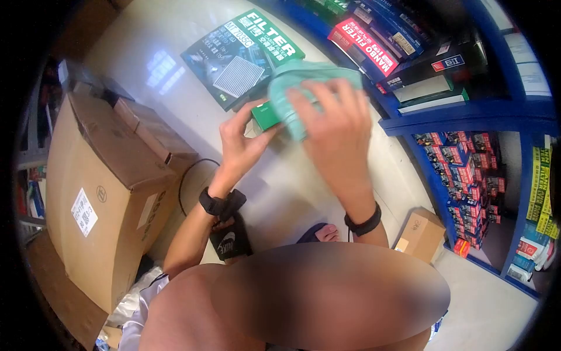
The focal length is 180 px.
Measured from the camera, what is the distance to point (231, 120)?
25.1cm

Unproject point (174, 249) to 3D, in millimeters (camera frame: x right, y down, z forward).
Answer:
(-233, 133, 286)

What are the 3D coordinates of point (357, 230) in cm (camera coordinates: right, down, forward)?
(11.1, 7.9, 27.3)

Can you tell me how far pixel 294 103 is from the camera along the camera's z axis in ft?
0.674

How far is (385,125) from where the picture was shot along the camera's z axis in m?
0.547

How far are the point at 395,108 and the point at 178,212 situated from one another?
28.78 inches

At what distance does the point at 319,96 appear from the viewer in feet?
0.629

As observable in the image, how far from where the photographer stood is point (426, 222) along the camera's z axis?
1.789ft

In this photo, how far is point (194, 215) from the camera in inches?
11.52

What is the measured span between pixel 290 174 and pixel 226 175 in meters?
0.272

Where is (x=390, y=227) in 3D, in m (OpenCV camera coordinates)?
(0.403, 0.179, 0.629)

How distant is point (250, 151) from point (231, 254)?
1.078 feet

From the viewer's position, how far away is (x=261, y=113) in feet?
0.817

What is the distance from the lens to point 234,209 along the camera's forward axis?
14.20 inches

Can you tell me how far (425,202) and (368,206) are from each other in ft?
2.116

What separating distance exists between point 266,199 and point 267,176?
2.65 inches

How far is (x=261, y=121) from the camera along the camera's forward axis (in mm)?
251

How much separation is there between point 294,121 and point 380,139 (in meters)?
0.490
